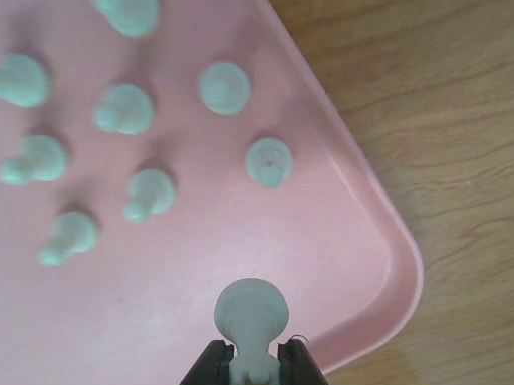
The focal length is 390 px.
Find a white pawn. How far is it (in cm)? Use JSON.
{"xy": [19, 80], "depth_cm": 12.6}
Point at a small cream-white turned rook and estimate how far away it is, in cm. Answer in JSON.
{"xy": [251, 309], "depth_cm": 9.1}
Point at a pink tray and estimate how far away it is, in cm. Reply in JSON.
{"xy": [55, 359], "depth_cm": 17.2}
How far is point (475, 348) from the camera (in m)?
0.168
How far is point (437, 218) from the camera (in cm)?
14.5
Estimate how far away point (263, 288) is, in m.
0.092
